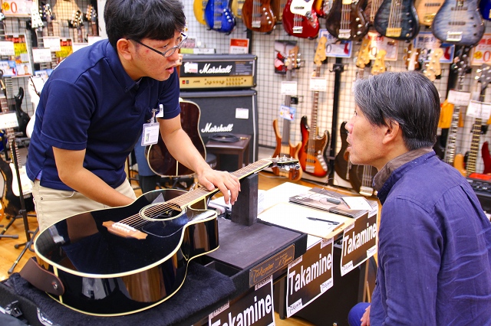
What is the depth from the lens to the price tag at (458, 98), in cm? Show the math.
Edges: (447, 97), (470, 99)
Actual span parallel to the image plane: about 19.1 cm
Span in the image = sqrt((470 - 447)^2 + (99 - 97)^2) = 23 px
Focal length: about 470 px
Depth = focal length * actual span / span in the image = 470 * 19.1 / 23 = 390.3 cm
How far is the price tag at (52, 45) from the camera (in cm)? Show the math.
Edges: (43, 44), (60, 44)
Actual span parallel to the image plane: about 15.3 cm
Span in the image = 60 - 43 = 17 px
Depth = focal length * actual span / span in the image = 470 * 15.3 / 17 = 423.0 cm
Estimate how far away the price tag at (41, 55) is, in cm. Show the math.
Edges: (32, 55), (51, 55)
Actual span parallel to the image plane: about 16.1 cm
Span in the image = 51 - 32 = 19 px
Depth = focal length * actual span / span in the image = 470 * 16.1 / 19 = 398.3 cm
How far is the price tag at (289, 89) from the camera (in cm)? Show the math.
Edges: (280, 88), (297, 88)
Actual span parallel to the image plane: about 16.9 cm
Span in the image = 297 - 280 = 17 px
Depth = focal length * actual span / span in the image = 470 * 16.9 / 17 = 467.2 cm
